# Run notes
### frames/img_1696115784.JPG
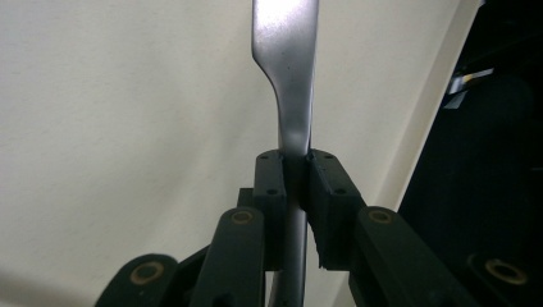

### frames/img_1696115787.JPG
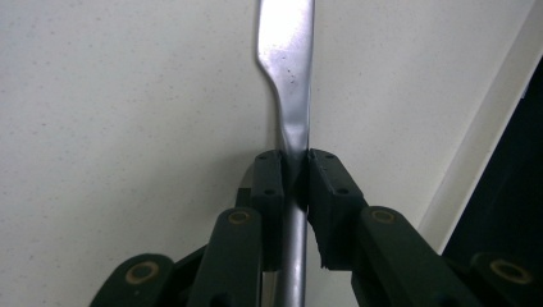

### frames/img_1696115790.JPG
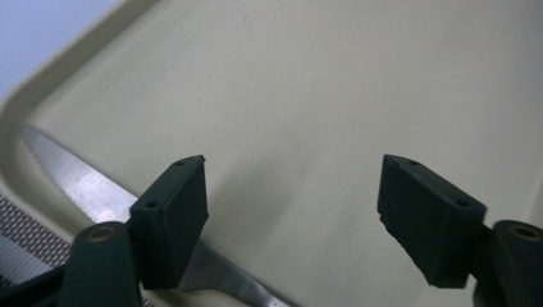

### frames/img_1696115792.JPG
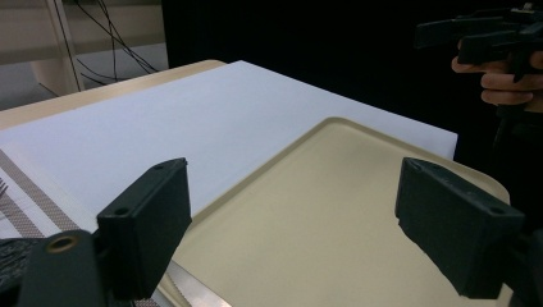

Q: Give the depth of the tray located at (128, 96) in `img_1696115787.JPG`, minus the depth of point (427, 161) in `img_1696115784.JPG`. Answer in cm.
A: -14.2 cm
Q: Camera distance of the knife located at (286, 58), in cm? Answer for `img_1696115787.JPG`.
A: 9.2 cm
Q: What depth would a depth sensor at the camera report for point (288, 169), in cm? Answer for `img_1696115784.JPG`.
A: 9.7 cm
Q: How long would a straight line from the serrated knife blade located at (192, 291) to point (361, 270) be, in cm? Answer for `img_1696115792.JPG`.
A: 15.0 cm
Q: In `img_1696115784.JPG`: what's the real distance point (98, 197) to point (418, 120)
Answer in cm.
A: 20.8 cm
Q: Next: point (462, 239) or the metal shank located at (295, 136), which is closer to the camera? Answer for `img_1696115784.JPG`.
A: The metal shank located at (295, 136)
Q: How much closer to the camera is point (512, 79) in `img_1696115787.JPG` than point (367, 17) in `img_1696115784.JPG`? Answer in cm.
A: 3.4 cm
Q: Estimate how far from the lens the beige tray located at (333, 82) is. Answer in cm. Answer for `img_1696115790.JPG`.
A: 16.8 cm
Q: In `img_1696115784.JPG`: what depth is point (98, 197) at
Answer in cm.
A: 13.2 cm
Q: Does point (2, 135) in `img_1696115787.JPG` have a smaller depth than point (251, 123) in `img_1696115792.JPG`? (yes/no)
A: Yes
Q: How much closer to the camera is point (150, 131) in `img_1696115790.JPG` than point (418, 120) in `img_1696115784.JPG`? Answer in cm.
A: 6.5 cm
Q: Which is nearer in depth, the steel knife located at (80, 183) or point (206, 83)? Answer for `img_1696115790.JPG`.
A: The steel knife located at (80, 183)
